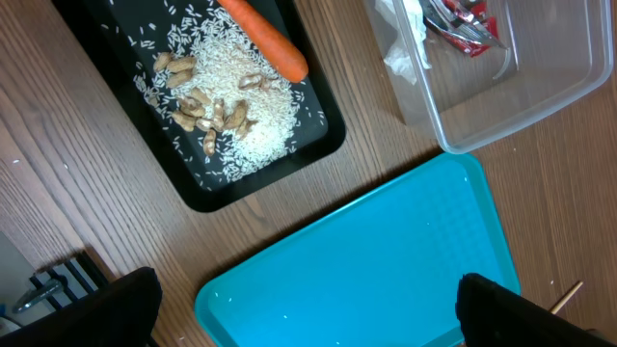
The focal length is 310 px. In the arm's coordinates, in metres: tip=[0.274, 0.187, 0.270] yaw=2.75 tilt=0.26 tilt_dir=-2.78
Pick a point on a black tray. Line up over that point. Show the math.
Black tray: at (206, 192)
Going straight down, the gripper lands at: (263, 138)
Error right in the picture ≈ -0.065 m
Error up in the picture ≈ -0.062 m
Picture right, in the arm's axes = (cos(yaw), sin(yaw)) = (cos(2.75), sin(2.75)) = (-0.924, 0.382)
Picture up, in the arm's axes = (-sin(yaw), cos(yaw)) = (-0.382, -0.924)
Move = error right × picture right + error up × picture up = -0.065 × (-0.924, 0.382) + (-0.062) × (-0.382, -0.924) = (0.084, 0.032) m
Goal = tip + move = (0.274, 0.187) + (0.084, 0.032) = (0.358, 0.219) m
Length of the move = √(0.084² + 0.032²) = 0.090 m
Lined up already (within 0.02 m)? 0.090 ≥ 0.02, so no
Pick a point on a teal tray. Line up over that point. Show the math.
Teal tray: at (352, 284)
Going straight down, the gripper lands at: (263, 138)
Error right in the picture ≈ 0.116 m
Error up in the picture ≈ -0.206 m
Picture right, in the arm's axes = (cos(yaw), sin(yaw)) = (cos(2.75), sin(2.75)) = (-0.924, 0.382)
Picture up, in the arm's axes = (-sin(yaw), cos(yaw)) = (-0.382, -0.924)
Move = error right × picture right + error up × picture up = 0.116 × (-0.924, 0.382) + (-0.206) × (-0.382, -0.924) = (-0.028, 0.235) m
Goal = tip + move = (0.274, 0.187) + (-0.028, 0.235) = (0.246, 0.422) m
Length of the move = √((-0.028)² + 0.235²) = 0.237 m
Lined up already (within 0.02 m)? 0.237 ≥ 0.02, so no
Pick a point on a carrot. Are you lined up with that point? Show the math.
Carrot: at (280, 51)
Going straight down, the gripper lands at: (263, 138)
Error right in the picture ≈ 0.018 m
Error up in the picture ≈ 0.090 m
Picture right, in the arm's axes = (cos(yaw), sin(yaw)) = (cos(2.75), sin(2.75)) = (-0.924, 0.382)
Picture up, in the arm's axes = (-sin(yaw), cos(yaw)) = (-0.382, -0.924)
Move = error right × picture right + error up × picture up = 0.018 × (-0.924, 0.382) + 0.090 × (-0.382, -0.924) = (-0.051, -0.076) m
Goal = tip + move = (0.274, 0.187) + (-0.051, -0.076) = (0.223, 0.111) m
Length of the move = √((-0.051)² + (-0.076)²) = 0.092 m
Lined up (within 0.02 m)? 0.092 ≥ 0.02, so no
